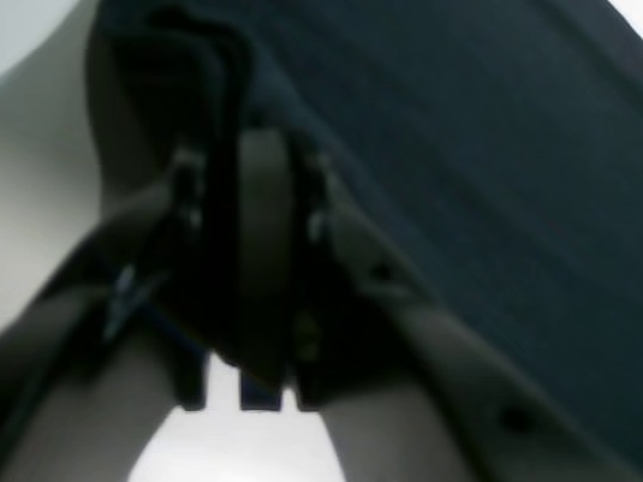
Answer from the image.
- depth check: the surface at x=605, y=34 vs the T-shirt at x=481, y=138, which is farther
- The surface at x=605, y=34.
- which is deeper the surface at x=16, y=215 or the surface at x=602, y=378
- The surface at x=602, y=378.
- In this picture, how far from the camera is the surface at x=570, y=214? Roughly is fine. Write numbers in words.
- Three hundred forty-five millimetres.
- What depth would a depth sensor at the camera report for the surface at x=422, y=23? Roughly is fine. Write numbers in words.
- Two hundred eighty-three millimetres.
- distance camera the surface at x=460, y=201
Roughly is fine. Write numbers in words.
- Two hundred ninety-six millimetres.
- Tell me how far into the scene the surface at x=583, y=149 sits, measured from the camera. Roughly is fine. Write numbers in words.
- Three hundred fifty-three millimetres.
